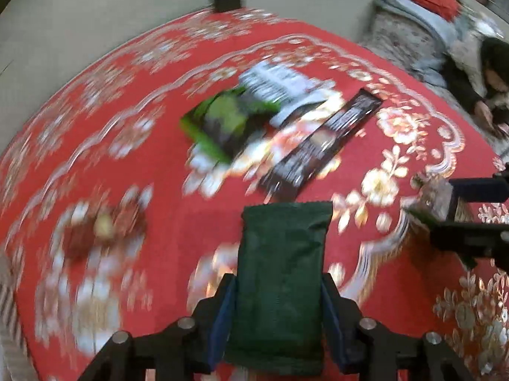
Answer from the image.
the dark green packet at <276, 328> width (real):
0.041 m
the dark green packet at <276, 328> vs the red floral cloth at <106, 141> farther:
the red floral cloth
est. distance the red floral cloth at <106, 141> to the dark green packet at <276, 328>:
0.227 m
